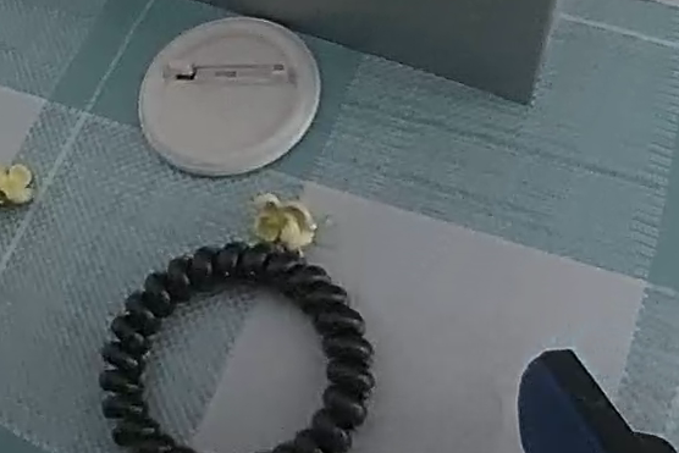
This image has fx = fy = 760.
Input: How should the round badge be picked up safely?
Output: Grip it by its outer rim and keep clear of the pin on its back.
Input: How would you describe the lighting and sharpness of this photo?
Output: The lighting is rather dim and the image is a bit soft, though the main objects are still easy to make out.
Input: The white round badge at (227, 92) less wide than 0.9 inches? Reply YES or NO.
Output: NO
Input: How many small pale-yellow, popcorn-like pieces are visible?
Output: Two small pale-yellow pieces are visible.
